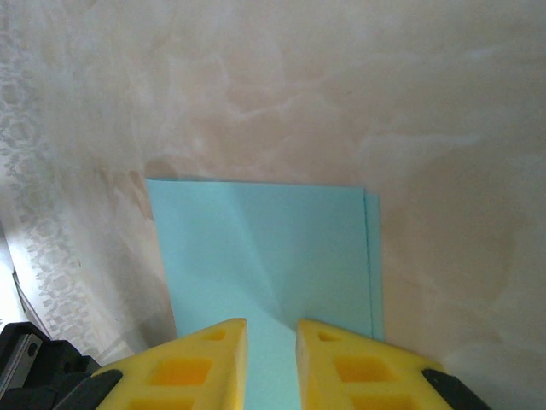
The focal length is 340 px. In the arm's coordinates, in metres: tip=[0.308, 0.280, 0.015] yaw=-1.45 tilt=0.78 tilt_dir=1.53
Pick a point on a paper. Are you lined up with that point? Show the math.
Paper: pixel (271, 255)
Going straight down, the gripper lands at: (288, 326)
Gap right in the picture ≈ -0.006 m
Gap up in the picture ≈ 0.021 m
Picture right, in the arm's axes = (cos(yaw), sin(yaw)) = (cos(-1.45), sin(-1.45)) = (0.121, -0.993)
Picture up, in the arm's axes = (-sin(yaw), cos(yaw)) = (0.993, 0.121)
Move = gap right · picture right + gap up · picture up = -0.006 · (0.121, -0.993) + 0.021 · (0.993, 0.121) = (0.020, 0.008) m
Target = tip + move = (0.308, 0.280) + (0.020, 0.008) = (0.328, 0.288) m
Distance to move = √(0.020² + 0.008²) = 0.022 m
Lined up (within 0.02 m)? 0.022 ≥ 0.02, so no
